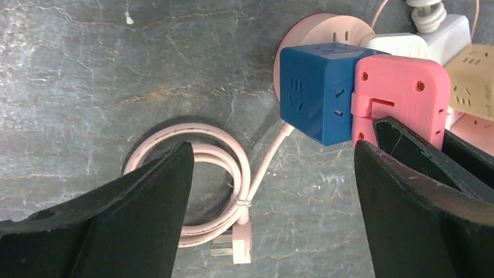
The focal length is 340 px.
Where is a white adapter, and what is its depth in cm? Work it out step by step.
Pixel: (400, 44)
Edges: (362, 40), (427, 47)
Apparent size = sqrt((427 - 362)^2 + (47 - 40)^2) = 65 px
Actual size: about 5.6 cm
Distance from the camera = focal length * actual size / apparent size = 340 * 5.6 / 65 = 29.3 cm
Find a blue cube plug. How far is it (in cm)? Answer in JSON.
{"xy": [318, 66], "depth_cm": 20.9}
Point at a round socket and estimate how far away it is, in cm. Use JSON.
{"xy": [325, 27], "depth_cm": 27.0}
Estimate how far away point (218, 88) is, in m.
0.272
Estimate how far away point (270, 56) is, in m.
0.287
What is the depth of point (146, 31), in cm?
23.5
